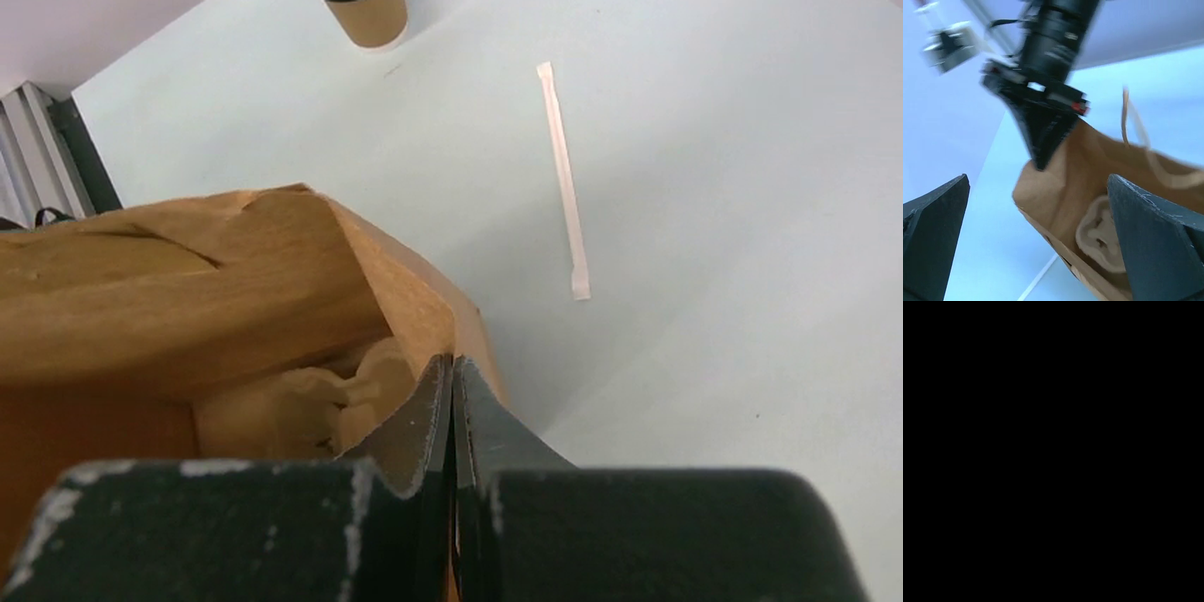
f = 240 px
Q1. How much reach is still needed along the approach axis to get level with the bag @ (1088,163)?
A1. 10.6 centimeters.

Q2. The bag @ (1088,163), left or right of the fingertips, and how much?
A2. Right: 6.6 centimeters.

